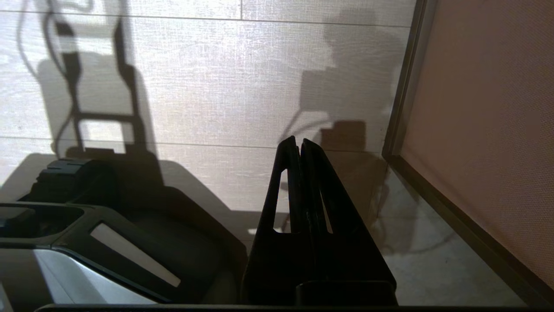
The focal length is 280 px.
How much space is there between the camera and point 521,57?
23.4 cm

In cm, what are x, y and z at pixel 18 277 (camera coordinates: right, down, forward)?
(-25.2, 11.7, 27.0)

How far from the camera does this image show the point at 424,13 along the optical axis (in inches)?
14.60

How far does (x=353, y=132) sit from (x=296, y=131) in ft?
0.313

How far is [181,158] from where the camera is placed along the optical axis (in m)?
0.492

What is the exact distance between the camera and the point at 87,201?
0.404 meters

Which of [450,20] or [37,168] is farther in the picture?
[37,168]

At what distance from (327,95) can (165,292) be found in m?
0.350

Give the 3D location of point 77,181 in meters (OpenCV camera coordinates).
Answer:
(-0.287, 0.036, 0.398)

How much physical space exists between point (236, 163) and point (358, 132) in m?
0.216

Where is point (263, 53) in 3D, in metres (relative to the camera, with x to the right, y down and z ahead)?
(-0.023, -0.157, 0.425)

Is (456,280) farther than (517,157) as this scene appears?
Yes

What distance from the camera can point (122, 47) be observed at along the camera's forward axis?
1.390 feet

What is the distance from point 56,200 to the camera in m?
0.376

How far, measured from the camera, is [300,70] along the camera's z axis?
0.433 meters

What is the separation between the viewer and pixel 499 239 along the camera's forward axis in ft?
0.800

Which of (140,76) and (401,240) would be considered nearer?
(140,76)

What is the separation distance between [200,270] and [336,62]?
36.4 centimetres

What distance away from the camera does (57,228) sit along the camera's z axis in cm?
30.1

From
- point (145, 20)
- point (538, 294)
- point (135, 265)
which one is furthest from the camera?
point (145, 20)

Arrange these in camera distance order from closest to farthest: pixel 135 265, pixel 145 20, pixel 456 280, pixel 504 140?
pixel 504 140
pixel 135 265
pixel 145 20
pixel 456 280

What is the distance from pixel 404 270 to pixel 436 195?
1.067ft

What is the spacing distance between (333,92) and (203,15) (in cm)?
22.5
